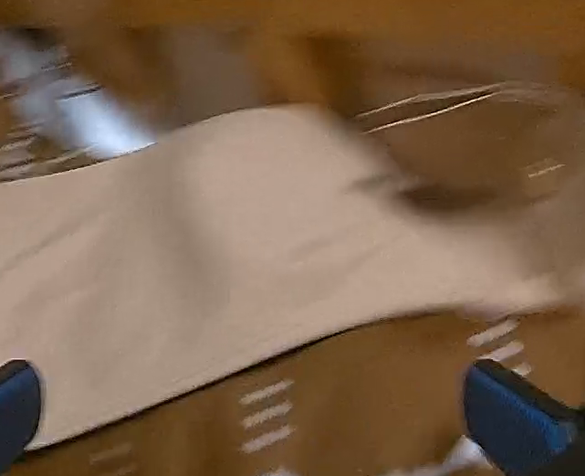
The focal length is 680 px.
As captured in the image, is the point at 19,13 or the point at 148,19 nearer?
the point at 148,19

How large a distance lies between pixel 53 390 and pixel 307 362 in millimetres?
129

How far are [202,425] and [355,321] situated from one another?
0.210 feet

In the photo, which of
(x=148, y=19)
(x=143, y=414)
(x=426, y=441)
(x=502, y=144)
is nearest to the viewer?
(x=426, y=441)

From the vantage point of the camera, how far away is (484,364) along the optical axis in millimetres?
129

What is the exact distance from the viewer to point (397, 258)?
23.4cm

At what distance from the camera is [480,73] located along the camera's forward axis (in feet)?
0.965

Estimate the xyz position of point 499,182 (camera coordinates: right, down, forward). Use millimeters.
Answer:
(86, -23, 275)

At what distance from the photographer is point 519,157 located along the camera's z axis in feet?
0.890

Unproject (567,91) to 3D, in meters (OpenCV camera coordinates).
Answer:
(0.111, -0.058, 0.256)

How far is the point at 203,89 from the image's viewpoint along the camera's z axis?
474 millimetres

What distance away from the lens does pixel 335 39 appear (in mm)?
362

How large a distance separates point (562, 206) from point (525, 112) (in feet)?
0.150

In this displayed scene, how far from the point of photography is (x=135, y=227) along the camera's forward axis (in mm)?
344

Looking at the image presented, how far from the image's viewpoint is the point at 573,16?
0.235 metres

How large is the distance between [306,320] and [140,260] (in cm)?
11.7

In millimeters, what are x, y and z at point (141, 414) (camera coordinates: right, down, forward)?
(-56, 67, 248)

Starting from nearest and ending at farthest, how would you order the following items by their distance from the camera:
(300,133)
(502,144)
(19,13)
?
1. (502,144)
2. (300,133)
3. (19,13)

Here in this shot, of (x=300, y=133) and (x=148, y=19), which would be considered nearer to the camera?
(x=300, y=133)

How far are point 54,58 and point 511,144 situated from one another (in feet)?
1.378

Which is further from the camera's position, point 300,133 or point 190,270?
point 300,133

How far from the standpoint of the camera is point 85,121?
1.550 ft

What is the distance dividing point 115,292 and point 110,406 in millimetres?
68
